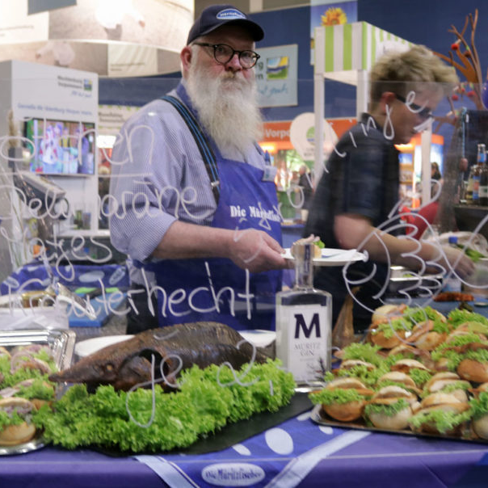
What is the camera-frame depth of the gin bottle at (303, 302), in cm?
137.8
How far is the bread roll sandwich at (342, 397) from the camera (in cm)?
123.1
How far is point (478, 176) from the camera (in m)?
1.439
